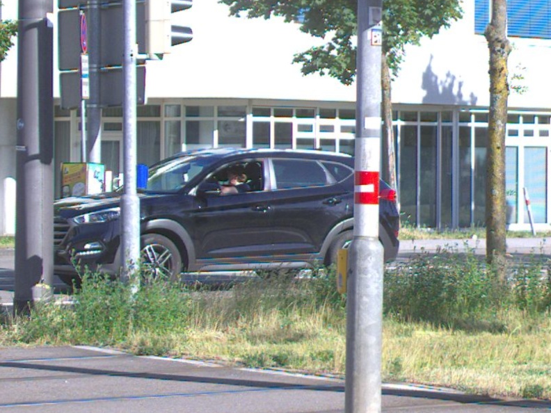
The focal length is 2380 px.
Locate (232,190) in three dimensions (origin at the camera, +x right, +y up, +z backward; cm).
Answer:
(-49, 18, -2670)

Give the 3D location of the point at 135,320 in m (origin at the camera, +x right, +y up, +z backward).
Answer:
(-1.11, -0.90, -18.97)

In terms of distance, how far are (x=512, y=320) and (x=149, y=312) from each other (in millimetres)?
3351

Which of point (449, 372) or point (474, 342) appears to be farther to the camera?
point (474, 342)

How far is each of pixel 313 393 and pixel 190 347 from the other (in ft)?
11.3

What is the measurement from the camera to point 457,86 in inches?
2144

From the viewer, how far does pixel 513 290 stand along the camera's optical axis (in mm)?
20935

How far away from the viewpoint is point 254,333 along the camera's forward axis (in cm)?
1916

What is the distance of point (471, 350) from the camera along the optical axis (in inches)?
694

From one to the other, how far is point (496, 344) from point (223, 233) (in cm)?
881

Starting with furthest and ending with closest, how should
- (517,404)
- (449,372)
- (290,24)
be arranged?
(290,24), (449,372), (517,404)

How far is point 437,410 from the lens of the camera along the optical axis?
45.4ft

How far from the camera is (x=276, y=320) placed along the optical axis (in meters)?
19.4

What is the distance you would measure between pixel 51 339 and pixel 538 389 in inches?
230

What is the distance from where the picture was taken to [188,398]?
14530 mm

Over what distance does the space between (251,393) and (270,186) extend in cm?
1245

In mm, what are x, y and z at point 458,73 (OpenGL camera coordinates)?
(4200, 3036, -54433)

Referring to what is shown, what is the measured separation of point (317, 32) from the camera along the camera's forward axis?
170 ft

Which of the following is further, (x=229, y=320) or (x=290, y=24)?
(x=290, y=24)

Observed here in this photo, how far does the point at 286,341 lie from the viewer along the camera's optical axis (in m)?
18.9

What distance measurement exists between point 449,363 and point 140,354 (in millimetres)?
2853

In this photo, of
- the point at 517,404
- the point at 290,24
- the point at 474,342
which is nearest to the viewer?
the point at 517,404
